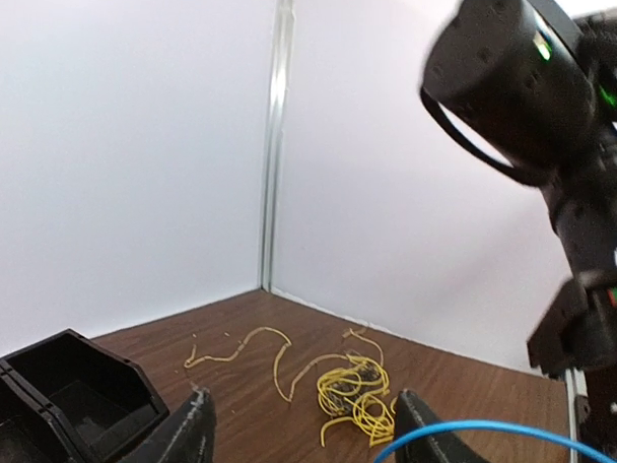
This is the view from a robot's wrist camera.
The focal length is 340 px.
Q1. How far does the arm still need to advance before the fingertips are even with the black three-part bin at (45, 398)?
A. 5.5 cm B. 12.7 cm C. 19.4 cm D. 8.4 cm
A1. D. 8.4 cm

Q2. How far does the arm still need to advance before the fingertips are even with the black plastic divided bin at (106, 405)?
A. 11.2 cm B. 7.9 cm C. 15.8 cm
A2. C. 15.8 cm

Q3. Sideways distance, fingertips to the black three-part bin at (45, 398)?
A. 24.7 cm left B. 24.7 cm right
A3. A. 24.7 cm left

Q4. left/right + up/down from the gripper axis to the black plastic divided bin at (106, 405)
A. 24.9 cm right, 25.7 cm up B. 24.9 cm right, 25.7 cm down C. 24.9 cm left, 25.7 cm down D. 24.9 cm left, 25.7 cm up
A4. C. 24.9 cm left, 25.7 cm down

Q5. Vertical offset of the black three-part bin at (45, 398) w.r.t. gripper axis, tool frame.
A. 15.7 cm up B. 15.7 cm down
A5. B. 15.7 cm down

